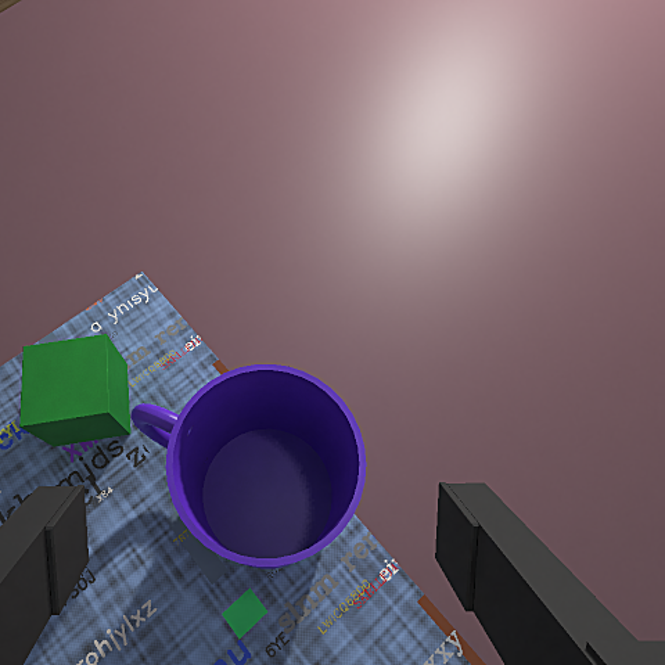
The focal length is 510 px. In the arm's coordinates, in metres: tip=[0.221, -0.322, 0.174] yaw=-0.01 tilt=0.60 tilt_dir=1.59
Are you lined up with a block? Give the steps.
Block: at (75, 391)
Going straight down, the gripper lands at: (266, 548)
Offset right in the image: about -0.113 m
Offset up in the image: about 0.085 m
Image right, in the arm's axes = (cos(yaw), sin(yaw)) = (cos(-0.01), sin(-0.01)) = (1.000, -0.010)
Image up, in the arm's axes = (-sin(yaw), cos(yaw)) = (0.010, 1.000)
Move = offset right * image right + offset up * image up = -0.113 * (1.000, -0.010) + 0.085 * (0.010, 1.000) = (-0.112, 0.086) m
New position = tip + move = (0.221, -0.322) + (-0.112, 0.086) = (0.109, -0.236) m
Distance to move = sqrt((-0.112)^2 + 0.086^2) = 0.141 m
Lined up (within 0.02 m)? 0.141 >= 0.02, so no
